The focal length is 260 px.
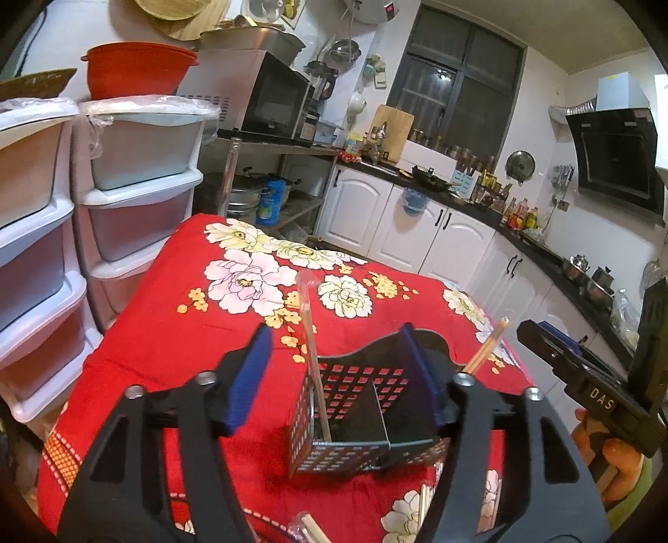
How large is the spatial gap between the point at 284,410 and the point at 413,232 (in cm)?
165.7

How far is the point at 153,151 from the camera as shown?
15.53 inches

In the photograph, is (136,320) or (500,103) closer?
(136,320)

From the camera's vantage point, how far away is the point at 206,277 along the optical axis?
404 millimetres

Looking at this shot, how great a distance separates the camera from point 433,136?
200.7 centimetres

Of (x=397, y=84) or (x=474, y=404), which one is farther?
(x=397, y=84)

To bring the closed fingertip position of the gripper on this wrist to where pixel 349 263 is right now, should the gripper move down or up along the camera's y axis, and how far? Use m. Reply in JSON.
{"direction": "up", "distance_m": 0.043}

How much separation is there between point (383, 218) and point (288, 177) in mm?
740

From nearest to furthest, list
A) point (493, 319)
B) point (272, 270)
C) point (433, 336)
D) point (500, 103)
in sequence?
point (433, 336), point (272, 270), point (493, 319), point (500, 103)

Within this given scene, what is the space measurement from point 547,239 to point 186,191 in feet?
7.574

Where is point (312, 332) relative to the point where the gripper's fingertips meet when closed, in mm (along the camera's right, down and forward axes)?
(-15, 14, 57)

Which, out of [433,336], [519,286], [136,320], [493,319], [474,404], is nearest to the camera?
[474,404]

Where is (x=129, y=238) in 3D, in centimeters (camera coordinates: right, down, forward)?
(-44.7, -6.2, 43.3)

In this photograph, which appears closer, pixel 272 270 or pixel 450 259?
pixel 272 270

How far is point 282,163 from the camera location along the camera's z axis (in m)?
1.730

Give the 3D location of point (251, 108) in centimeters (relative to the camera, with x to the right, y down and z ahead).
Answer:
(-23.0, -44.7, 60.5)

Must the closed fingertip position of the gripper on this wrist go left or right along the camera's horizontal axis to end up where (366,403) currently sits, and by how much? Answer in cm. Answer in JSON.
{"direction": "right", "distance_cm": 3.0}

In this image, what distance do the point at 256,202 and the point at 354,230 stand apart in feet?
3.622

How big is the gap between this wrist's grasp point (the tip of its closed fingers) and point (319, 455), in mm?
115

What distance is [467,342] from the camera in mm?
467

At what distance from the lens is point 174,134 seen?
16.54 inches

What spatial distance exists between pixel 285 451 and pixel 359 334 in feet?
0.753

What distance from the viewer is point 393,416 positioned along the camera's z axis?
0.238 metres

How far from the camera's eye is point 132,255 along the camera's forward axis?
0.455 meters

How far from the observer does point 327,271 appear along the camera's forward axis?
0.519 metres

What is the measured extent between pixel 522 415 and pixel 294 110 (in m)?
1.052

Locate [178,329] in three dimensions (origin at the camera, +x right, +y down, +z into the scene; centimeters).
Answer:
(-21.2, 8.6, 30.0)
